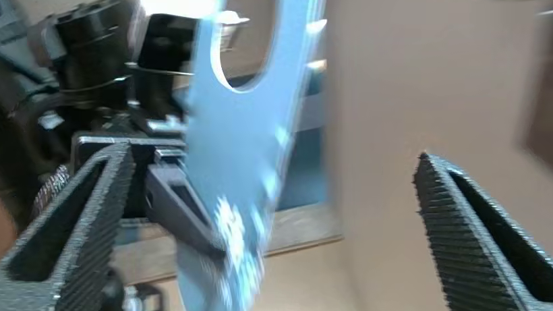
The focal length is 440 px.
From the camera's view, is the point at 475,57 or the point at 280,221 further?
the point at 280,221

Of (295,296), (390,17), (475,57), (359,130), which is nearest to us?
(475,57)

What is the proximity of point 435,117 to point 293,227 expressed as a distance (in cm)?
102.5

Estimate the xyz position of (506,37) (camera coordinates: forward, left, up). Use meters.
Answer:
(0.431, -0.212, 0.109)

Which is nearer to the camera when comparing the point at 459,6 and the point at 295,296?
the point at 459,6

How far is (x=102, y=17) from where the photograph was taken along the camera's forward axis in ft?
0.985

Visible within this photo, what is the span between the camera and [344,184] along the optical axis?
1210 mm

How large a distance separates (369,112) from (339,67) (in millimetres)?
192

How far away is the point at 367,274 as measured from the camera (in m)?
1.117

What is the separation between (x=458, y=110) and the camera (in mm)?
533

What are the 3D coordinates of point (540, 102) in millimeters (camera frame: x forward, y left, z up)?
(381, -216, 43)

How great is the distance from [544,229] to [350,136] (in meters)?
0.664

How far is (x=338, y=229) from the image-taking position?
151.0 centimetres

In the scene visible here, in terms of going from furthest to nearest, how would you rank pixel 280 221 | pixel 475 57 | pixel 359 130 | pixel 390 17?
1. pixel 280 221
2. pixel 359 130
3. pixel 390 17
4. pixel 475 57

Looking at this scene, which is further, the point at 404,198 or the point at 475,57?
the point at 404,198

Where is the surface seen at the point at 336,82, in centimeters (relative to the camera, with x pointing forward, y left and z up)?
(107.8, -14.2, 17.2)

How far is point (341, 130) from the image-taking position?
113.2cm

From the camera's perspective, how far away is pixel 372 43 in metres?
0.783

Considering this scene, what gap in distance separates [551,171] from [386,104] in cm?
39.8

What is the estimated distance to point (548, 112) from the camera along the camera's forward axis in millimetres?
372

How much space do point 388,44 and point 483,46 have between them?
0.258 m

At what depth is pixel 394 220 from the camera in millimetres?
833

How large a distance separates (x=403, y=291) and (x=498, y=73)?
51.0 centimetres
